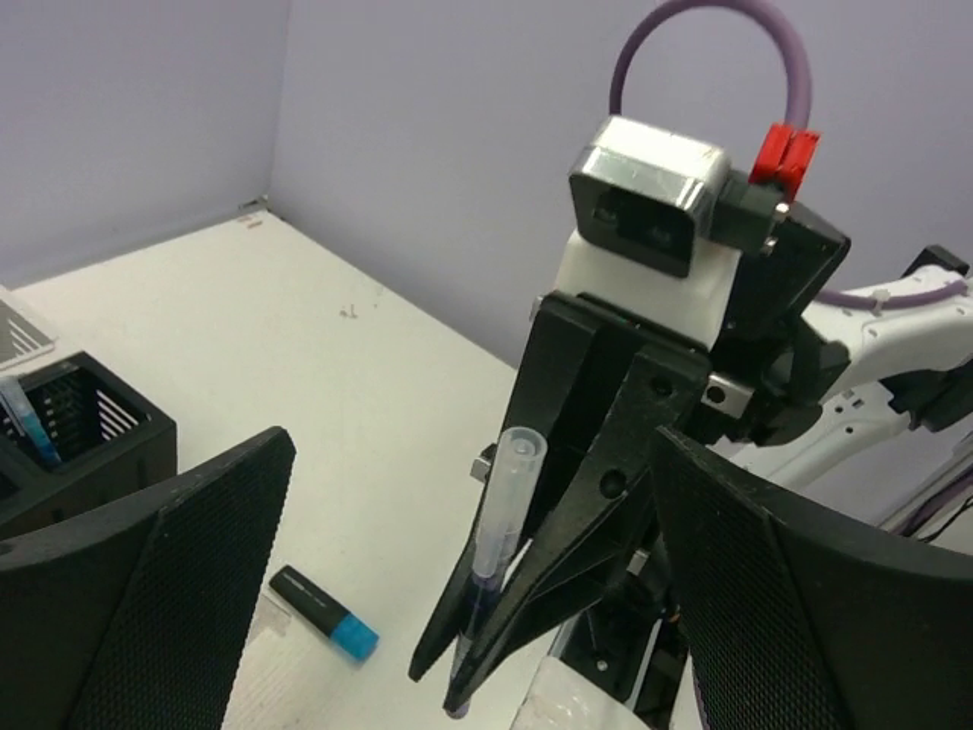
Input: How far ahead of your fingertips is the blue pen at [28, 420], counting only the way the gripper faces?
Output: 174mm.
